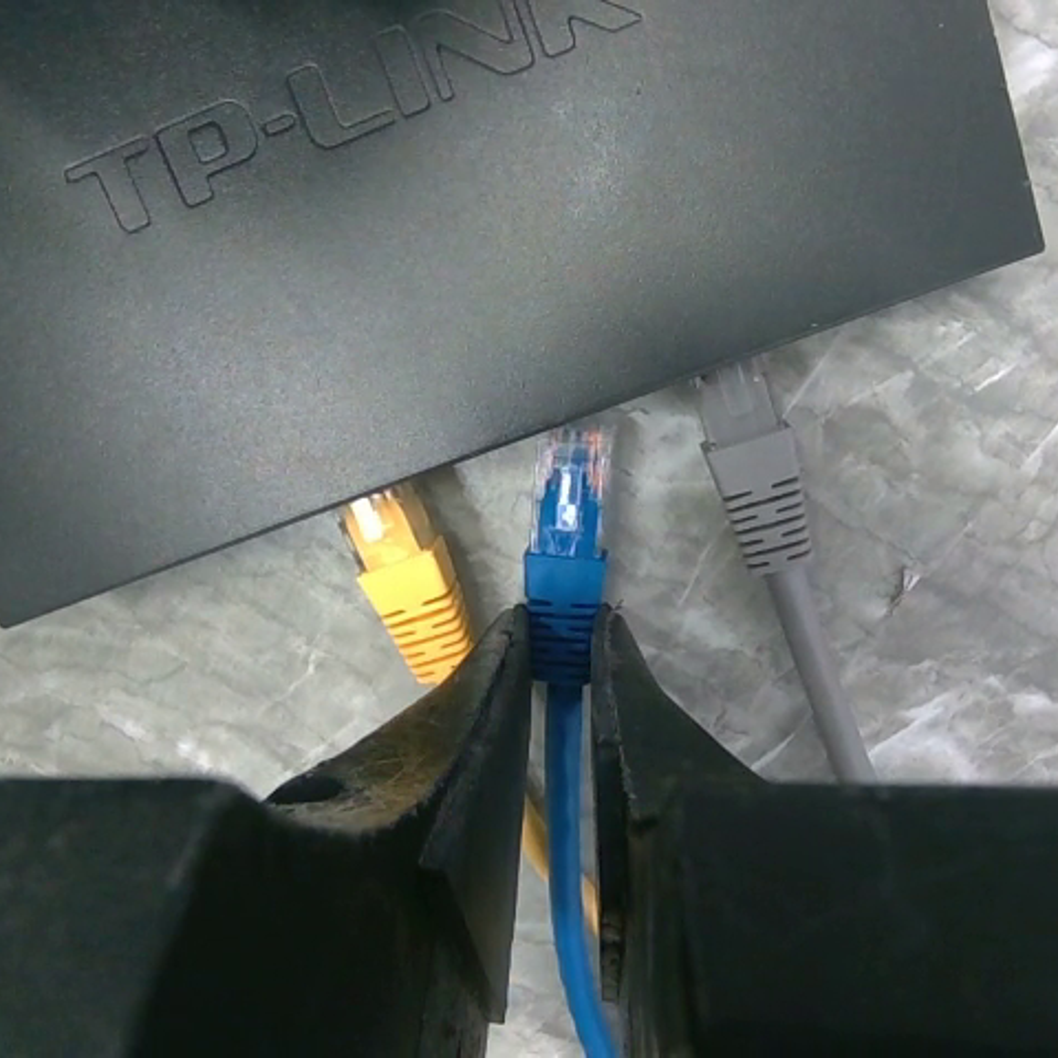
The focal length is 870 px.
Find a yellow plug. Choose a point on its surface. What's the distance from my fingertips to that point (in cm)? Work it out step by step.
Where the fingertips would meet: at (560, 632), depth ≈ 14.9 cm
Yellow plug: at (411, 589), depth ≈ 13.8 cm
Ahead = object depth - fingertip depth = 13.8 - 14.9 = -1.1 cm
Right of the fingertips ≈ -2.3 cm
Down from the fingertips ≈ -0.8 cm
Total distance = √(ahead² + right² + down²) = √((-1.1)² + (-2.3)² + (-0.8)²) = 2.7 cm
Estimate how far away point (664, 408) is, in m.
0.144
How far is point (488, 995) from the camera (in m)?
0.095
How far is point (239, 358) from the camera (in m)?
0.118
